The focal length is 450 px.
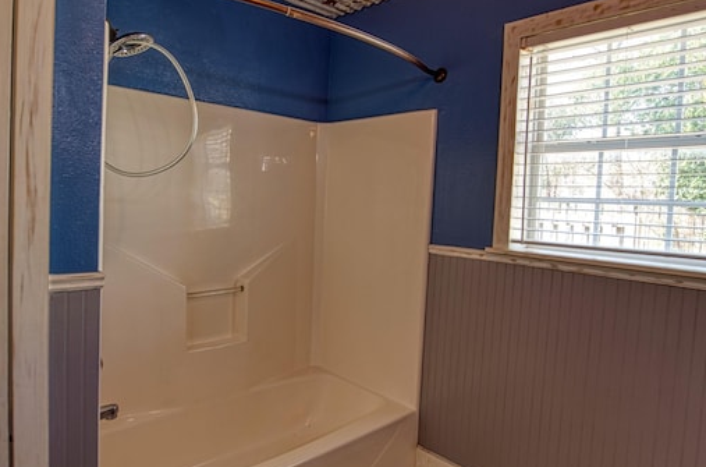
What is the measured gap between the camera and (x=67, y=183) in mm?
1002

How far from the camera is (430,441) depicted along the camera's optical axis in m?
2.18

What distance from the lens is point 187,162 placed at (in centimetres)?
209

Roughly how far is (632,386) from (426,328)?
2.77 ft

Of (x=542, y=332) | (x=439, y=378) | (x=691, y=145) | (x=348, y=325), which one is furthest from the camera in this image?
(x=348, y=325)

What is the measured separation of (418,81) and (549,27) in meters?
0.62

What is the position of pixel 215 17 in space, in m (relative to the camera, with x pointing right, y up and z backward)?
(-0.68, 1.06, -2.14)

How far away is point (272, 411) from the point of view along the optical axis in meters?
2.44

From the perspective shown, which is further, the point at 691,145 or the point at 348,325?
the point at 348,325

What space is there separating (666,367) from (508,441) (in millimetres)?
683

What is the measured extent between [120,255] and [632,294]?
201cm

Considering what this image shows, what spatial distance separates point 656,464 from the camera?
1579mm

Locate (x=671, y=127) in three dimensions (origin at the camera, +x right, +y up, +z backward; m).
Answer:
(1.06, 0.35, -1.55)

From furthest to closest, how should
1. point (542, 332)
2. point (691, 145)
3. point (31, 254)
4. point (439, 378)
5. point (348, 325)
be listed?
point (348, 325) > point (439, 378) > point (542, 332) > point (691, 145) > point (31, 254)

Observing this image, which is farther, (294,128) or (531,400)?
(294,128)

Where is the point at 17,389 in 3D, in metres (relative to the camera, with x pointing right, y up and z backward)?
(-0.71, -0.33, -0.91)

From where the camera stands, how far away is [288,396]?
2507 millimetres

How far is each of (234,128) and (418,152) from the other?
94 centimetres

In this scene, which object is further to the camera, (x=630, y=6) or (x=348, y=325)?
(x=348, y=325)

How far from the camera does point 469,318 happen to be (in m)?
2.03

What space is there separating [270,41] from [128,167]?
104cm

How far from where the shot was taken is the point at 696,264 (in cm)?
152

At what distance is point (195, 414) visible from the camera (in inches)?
85.3
